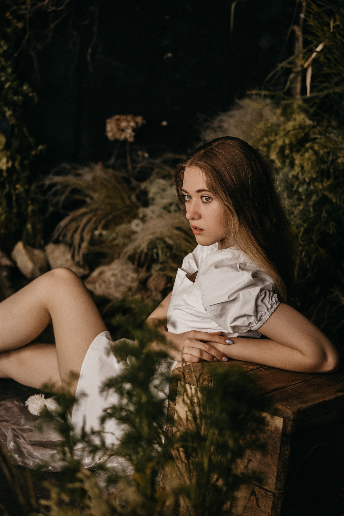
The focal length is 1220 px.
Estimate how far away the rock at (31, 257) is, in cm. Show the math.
Edges: (19, 241), (40, 275)
True size ~ 13.8 cm
Apparent size = sqrt((40 - 19)**2 + (275 - 241)**2) = 40 px
Distance from the camera = focal length * true size / apparent size = 1220 * 13.8 / 40 = 420.9 cm
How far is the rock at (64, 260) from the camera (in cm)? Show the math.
Edges: (47, 244), (80, 277)
True size ~ 16.0 cm
Apparent size = sqrt((80 - 47)**2 + (277 - 244)**2) = 47 px
Distance from the camera = focal length * true size / apparent size = 1220 * 16.0 / 47 = 415.3 cm
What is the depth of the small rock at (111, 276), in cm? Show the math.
Edges: (88, 288), (135, 267)
True size ~ 17.4 cm
Apparent size = sqrt((135 - 88)**2 + (288 - 267)**2) = 51 px
Distance from the camera = focal length * true size / apparent size = 1220 * 17.4 / 51 = 416.2 cm
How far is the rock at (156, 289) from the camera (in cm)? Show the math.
Edges: (156, 274), (156, 300)
True size ~ 8.6 cm
Apparent size = 300 - 274 = 26 px
Distance from the camera = focal length * true size / apparent size = 1220 * 8.6 / 26 = 403.5 cm
